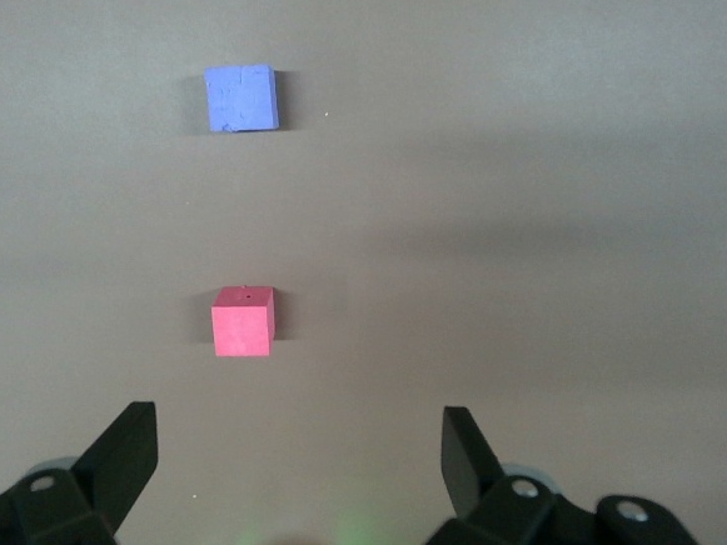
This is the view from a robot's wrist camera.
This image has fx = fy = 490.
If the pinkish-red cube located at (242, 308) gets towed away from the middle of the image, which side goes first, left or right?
left

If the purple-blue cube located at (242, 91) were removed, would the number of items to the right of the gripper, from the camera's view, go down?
no

